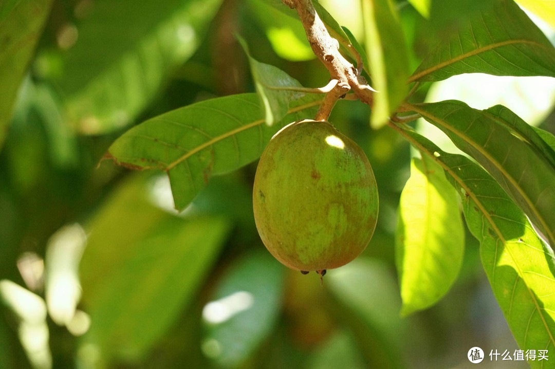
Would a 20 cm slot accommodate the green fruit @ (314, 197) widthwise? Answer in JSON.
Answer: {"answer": true}
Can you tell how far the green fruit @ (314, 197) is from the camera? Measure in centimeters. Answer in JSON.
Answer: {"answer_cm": 43.3}
